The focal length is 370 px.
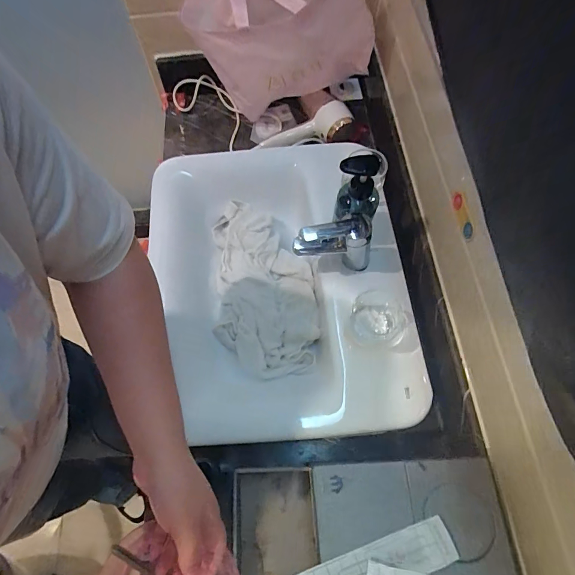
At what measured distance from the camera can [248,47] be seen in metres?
0.69

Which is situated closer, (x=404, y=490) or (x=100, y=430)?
(x=404, y=490)

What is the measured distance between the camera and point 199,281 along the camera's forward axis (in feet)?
2.32

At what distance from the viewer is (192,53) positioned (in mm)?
816

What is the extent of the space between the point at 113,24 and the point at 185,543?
0.97m

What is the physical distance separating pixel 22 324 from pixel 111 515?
1253 millimetres

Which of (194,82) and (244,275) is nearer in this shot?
(244,275)

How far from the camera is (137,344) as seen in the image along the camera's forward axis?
0.38 meters

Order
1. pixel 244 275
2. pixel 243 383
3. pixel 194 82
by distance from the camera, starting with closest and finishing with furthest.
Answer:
1. pixel 243 383
2. pixel 244 275
3. pixel 194 82

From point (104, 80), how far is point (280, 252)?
24.85 inches

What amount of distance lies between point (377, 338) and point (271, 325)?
0.18 meters

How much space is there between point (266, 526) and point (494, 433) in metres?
0.36

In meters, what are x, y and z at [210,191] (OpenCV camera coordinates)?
(-0.155, -0.193, 0.730)

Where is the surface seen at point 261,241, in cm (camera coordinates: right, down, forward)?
(-5.3, -9.0, 72.0)

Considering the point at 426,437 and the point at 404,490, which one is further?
the point at 426,437

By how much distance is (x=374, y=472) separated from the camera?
0.48 meters

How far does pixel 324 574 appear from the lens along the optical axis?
43.8 cm

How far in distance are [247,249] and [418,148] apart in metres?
0.35

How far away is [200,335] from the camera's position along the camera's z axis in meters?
0.66

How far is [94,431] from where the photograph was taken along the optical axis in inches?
22.94

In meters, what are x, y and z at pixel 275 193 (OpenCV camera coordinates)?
(-0.027, -0.193, 0.758)

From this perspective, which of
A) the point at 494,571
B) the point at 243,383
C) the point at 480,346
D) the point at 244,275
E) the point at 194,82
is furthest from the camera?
the point at 194,82

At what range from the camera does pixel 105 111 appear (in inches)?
35.88
